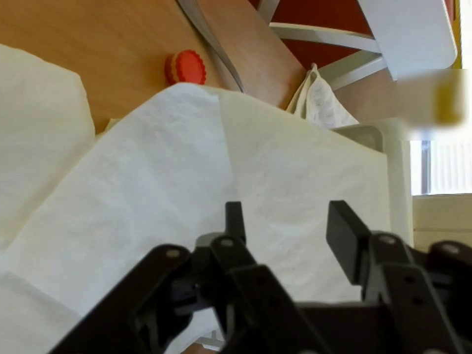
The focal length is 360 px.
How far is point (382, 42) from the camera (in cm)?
54.4
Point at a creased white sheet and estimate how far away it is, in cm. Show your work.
Position in the image: (204, 144)
Edge pixels: (43, 204), (386, 185)
Size in pixels = √((386 − 43)² + (204 − 185)²) = 344 px
Real size ≈ 18.7 cm
Distance = focal length × real size ÷ size in pixels = 360 × 18.7 ÷ 344 = 19.6 cm
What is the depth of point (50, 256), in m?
0.18
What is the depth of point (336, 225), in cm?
15.7
